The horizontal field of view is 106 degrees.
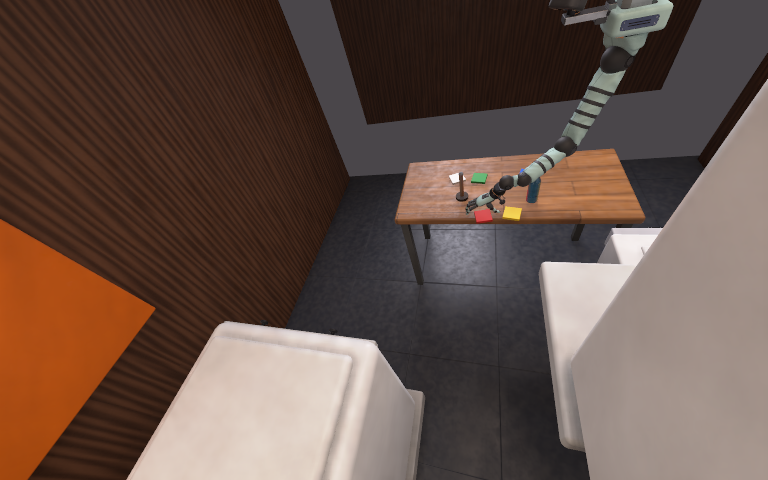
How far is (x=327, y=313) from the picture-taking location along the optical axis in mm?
2475

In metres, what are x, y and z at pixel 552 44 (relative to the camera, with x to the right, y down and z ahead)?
(1.878, -2.179, 3.239)

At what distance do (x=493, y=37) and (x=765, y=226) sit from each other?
387.5 centimetres

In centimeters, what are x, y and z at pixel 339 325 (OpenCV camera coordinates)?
(-36.4, 69.9, 237.4)

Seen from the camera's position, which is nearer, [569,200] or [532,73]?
[569,200]

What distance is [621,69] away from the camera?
1184mm

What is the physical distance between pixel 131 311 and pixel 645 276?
182.2cm

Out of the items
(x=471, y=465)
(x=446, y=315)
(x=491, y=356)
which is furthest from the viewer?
(x=446, y=315)

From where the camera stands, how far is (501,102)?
3.826m

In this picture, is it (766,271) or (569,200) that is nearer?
(766,271)

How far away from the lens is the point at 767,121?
29.5 centimetres

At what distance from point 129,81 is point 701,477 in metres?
2.158

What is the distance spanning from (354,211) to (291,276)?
41.71 inches

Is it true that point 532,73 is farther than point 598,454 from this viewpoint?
Yes

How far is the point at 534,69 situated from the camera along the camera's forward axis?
3.460m

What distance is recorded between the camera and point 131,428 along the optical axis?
1393 mm

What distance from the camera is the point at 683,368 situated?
41.1cm

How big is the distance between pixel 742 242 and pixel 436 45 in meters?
3.937

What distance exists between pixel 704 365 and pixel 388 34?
13.474 ft

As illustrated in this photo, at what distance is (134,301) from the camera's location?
1.335 m

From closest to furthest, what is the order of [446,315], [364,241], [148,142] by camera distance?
[148,142] → [446,315] → [364,241]

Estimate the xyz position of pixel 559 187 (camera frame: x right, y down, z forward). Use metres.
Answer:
(1.018, -0.305, 1.686)

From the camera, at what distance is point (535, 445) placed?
63.31 inches
